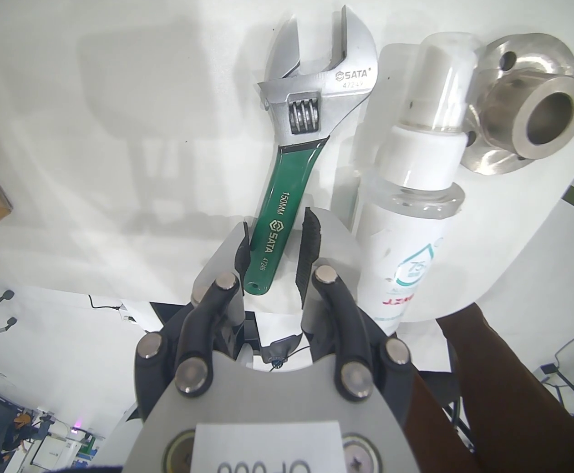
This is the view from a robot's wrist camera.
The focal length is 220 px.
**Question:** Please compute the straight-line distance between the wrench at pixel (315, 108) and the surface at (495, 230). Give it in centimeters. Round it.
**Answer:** 13cm

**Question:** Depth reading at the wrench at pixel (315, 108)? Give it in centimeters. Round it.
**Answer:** 8cm

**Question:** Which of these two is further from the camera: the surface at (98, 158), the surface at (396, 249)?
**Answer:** the surface at (98, 158)

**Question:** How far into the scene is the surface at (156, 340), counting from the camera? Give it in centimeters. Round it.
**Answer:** 7cm

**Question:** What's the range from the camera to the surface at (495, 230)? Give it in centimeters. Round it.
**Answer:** 12cm

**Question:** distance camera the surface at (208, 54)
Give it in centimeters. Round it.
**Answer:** 8cm

